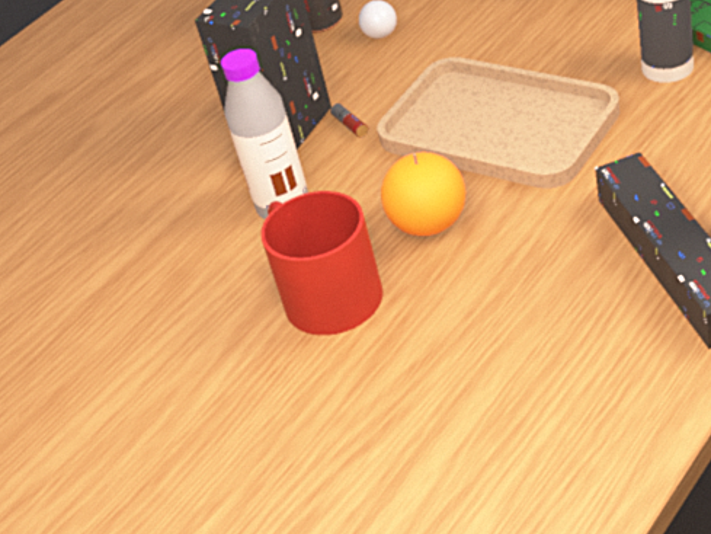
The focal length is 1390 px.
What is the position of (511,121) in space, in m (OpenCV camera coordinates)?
(0.148, -0.138, 1.308)

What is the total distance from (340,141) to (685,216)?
37.3 centimetres

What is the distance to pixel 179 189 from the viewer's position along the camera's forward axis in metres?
1.338

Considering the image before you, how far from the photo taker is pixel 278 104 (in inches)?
47.55

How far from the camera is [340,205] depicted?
1154mm

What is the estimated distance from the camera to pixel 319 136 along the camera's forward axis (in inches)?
53.45

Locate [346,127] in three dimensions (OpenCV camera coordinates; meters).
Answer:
(-0.009, -0.136, 1.349)

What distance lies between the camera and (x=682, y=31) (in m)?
1.275

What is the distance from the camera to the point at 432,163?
1181mm

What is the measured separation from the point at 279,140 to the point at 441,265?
182mm

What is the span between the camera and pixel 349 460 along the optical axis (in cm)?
104.5

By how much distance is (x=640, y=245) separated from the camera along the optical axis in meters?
1.128
